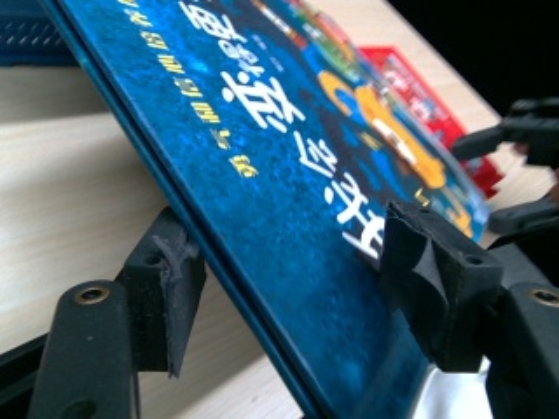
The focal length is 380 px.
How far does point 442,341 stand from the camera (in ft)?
0.253

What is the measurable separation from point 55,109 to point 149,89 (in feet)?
0.514

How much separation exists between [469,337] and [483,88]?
1.265m

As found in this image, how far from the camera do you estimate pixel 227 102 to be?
0.417 ft

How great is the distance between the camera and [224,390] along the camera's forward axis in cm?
17.5

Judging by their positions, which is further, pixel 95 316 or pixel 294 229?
pixel 294 229

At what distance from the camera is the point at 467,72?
3.797 feet

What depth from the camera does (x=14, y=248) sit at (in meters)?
0.166

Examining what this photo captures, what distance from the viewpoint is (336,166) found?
0.160 metres

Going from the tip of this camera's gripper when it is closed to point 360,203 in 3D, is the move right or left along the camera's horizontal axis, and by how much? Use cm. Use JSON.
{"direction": "right", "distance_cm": 2.7}

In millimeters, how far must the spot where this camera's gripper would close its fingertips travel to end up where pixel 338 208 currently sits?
25

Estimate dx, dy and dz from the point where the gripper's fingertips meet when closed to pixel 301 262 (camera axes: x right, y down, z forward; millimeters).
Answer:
(1, 6, -19)

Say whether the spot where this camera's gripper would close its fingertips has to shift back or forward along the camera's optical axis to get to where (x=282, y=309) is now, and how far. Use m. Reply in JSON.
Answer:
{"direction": "back", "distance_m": 0.031}

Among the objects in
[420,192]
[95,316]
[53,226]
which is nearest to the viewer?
[95,316]

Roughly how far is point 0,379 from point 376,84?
0.260 m

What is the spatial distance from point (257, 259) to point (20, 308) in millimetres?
128

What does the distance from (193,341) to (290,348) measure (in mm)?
116

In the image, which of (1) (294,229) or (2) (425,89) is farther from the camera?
(2) (425,89)

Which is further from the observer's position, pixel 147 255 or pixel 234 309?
pixel 234 309

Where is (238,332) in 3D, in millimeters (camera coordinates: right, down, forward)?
(-21, 63, 194)

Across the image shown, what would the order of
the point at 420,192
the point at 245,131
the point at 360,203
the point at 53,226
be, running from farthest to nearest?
the point at 420,192 > the point at 53,226 > the point at 360,203 > the point at 245,131

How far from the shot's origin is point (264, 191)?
0.103 metres

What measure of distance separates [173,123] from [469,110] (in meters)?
0.512

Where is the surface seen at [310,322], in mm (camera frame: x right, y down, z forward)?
(7, 25, 86)

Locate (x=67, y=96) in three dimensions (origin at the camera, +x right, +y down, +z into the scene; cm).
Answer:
(-13.0, -6.9, 22.6)

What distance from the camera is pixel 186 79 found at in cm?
11.7

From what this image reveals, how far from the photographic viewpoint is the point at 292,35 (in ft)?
0.723
